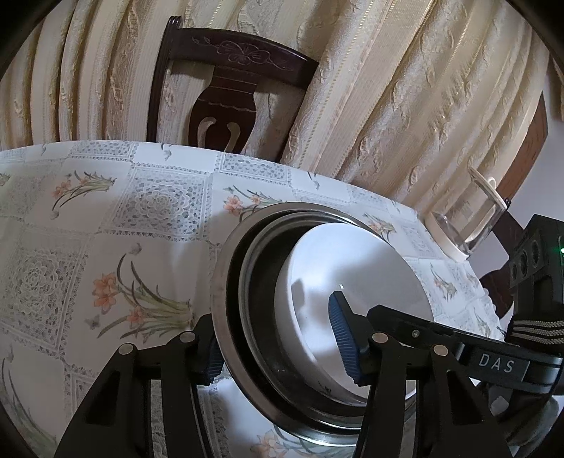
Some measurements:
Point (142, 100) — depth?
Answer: Somewhere near 0.360 m.
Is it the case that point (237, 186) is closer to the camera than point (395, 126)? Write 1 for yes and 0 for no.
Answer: 1
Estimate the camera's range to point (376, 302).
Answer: Looks like 0.152 m.
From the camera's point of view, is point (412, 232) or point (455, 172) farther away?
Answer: Point (455, 172) is deeper.
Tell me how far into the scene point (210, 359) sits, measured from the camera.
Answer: 0.069 m, roughly.
